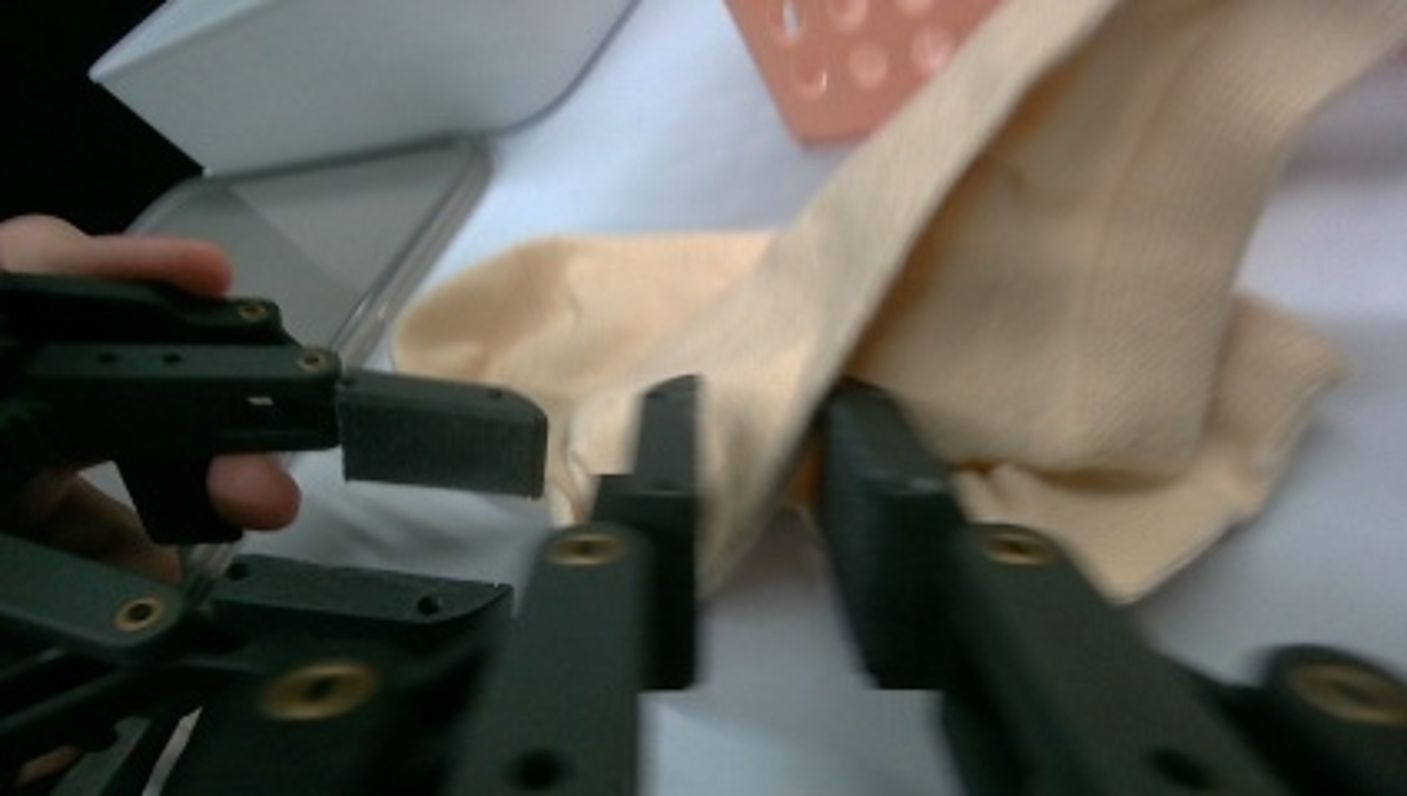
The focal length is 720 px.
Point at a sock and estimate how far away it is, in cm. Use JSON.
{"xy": [1013, 300], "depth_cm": 9.3}
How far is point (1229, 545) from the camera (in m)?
0.098
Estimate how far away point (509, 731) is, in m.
0.049
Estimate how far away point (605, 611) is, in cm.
6.1
